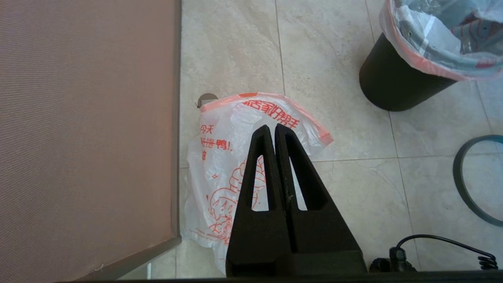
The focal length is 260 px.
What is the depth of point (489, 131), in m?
0.75
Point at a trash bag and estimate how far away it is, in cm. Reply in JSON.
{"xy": [236, 114], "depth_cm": 50.0}
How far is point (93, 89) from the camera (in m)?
0.34
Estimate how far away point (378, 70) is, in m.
0.67
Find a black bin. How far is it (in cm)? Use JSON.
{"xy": [397, 85], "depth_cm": 64.2}
